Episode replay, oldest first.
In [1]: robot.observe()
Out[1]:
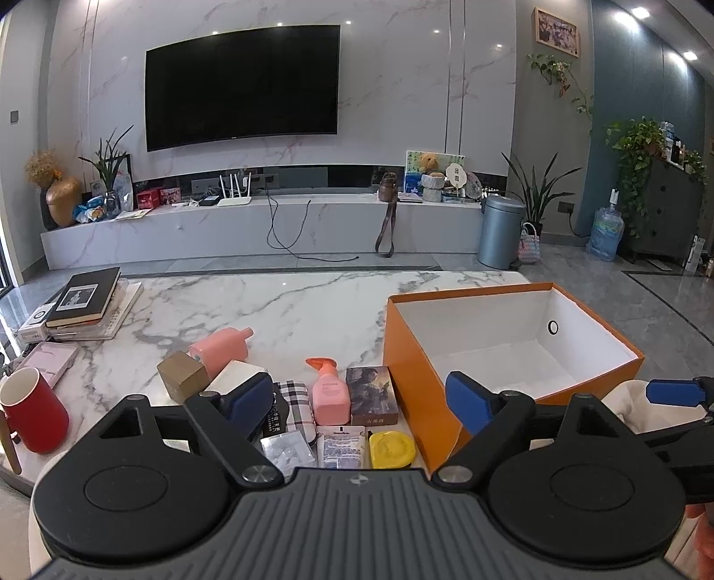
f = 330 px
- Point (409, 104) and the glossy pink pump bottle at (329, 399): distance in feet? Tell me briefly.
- roughly 6.3 feet
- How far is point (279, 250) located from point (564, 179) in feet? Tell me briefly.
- 6.9 feet
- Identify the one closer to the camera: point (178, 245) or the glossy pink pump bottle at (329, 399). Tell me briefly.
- the glossy pink pump bottle at (329, 399)
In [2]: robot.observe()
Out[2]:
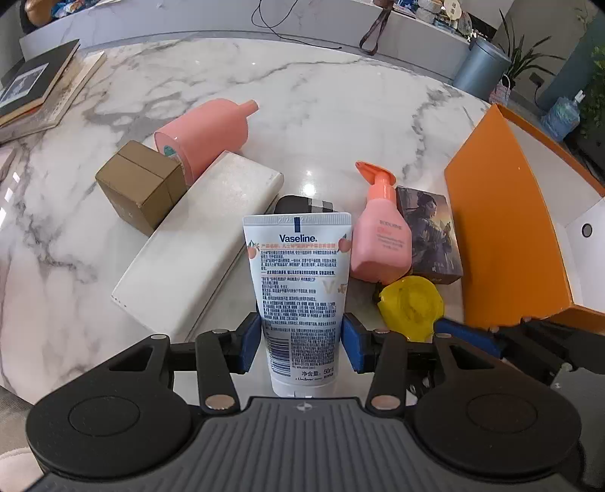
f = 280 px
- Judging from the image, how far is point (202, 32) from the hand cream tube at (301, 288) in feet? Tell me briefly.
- Close to 5.6 feet.
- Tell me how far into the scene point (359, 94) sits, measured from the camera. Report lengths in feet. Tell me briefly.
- Approximately 1.1 feet.
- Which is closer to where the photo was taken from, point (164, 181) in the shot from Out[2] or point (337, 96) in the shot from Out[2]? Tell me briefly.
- That's point (164, 181) in the shot from Out[2].
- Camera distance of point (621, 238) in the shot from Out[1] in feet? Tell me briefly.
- It's roughly 6.9 feet from the lens.
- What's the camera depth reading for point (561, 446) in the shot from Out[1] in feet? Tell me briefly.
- That's 0.2 feet.
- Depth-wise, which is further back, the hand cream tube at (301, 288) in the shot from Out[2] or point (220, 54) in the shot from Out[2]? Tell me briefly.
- Point (220, 54) in the shot from Out[2].
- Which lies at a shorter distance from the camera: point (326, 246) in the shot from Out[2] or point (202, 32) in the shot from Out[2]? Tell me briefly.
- Point (326, 246) in the shot from Out[2] is nearer.
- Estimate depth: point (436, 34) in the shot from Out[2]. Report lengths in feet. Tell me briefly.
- It's roughly 3.7 feet from the lens.
